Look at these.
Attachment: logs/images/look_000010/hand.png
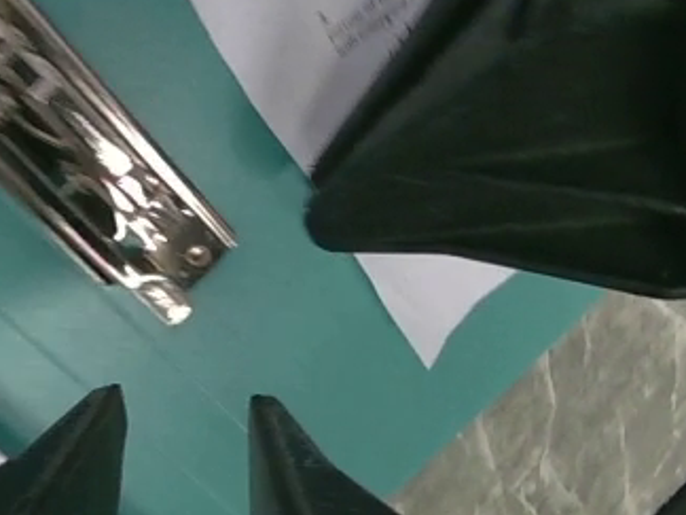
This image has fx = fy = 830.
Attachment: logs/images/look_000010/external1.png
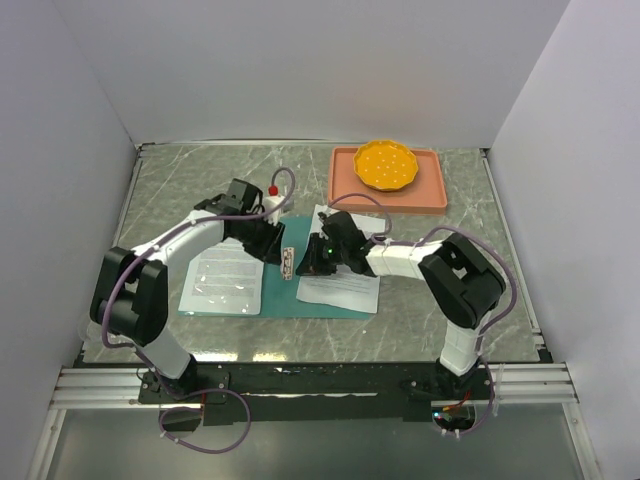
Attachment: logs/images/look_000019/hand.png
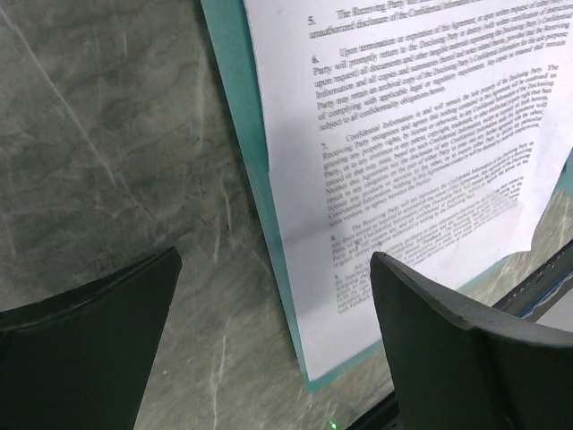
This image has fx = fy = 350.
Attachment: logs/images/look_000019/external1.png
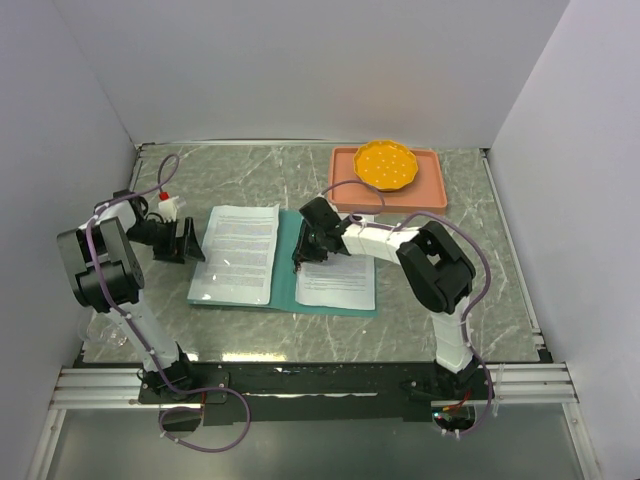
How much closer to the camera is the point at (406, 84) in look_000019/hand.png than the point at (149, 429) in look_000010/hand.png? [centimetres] 4.0 centimetres
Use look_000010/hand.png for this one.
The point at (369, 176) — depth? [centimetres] 16.6 centimetres
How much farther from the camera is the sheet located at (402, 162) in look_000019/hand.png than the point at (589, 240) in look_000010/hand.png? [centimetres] 3.7 centimetres
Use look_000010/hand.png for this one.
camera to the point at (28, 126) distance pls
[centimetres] 18.2 centimetres
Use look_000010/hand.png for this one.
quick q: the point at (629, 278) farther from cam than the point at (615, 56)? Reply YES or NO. YES
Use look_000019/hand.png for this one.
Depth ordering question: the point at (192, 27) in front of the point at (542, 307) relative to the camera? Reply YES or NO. YES
